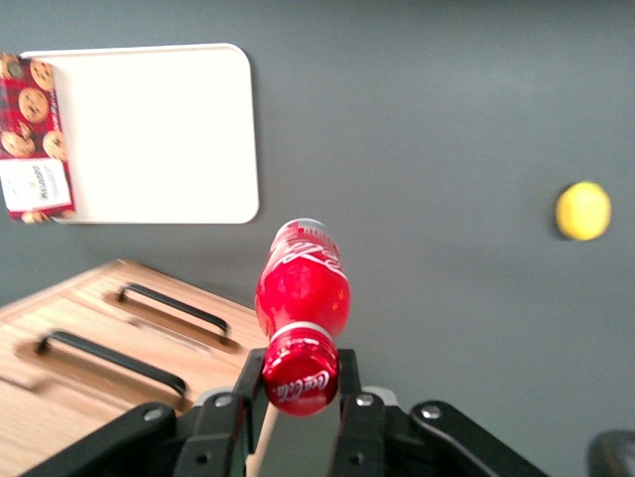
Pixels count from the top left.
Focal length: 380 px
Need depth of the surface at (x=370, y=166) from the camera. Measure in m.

Around 0.579 m

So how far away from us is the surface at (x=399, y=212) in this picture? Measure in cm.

Around 59.1 cm

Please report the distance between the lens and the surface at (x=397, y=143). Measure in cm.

Around 56.7 cm

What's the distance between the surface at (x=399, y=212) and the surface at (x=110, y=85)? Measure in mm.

Around 484 mm

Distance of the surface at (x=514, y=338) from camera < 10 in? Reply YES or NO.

NO

